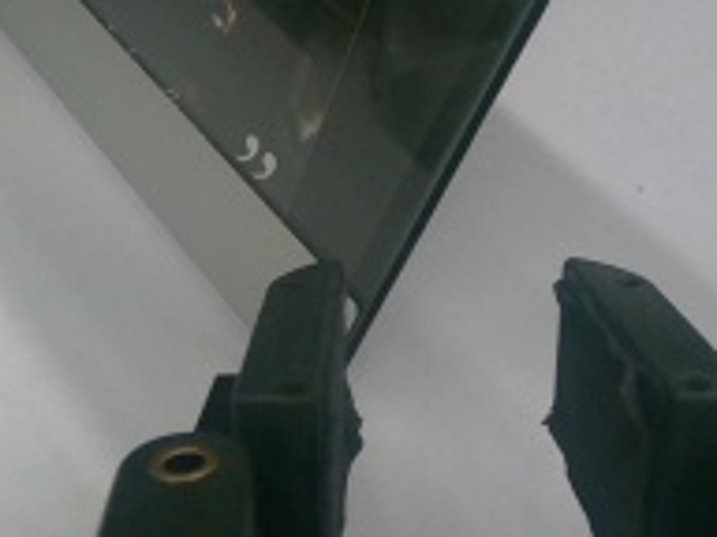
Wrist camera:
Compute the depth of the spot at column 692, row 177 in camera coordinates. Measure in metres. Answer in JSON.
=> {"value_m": 0.226}
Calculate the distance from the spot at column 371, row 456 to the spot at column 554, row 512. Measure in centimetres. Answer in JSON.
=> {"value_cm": 3.8}
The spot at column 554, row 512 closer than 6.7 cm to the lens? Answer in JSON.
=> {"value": false}
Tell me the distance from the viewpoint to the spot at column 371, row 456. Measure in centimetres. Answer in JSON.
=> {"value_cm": 15.8}
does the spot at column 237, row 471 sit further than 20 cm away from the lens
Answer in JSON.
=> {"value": false}
